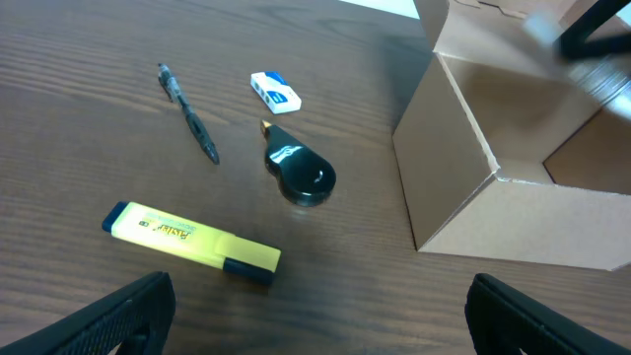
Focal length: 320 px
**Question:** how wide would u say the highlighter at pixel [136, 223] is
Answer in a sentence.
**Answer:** That'd be about 0.023 m.

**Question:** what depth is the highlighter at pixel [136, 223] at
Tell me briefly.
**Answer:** 0.206 m.

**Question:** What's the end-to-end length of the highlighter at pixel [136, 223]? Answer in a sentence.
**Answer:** I make the highlighter at pixel [136, 223] about 0.115 m.

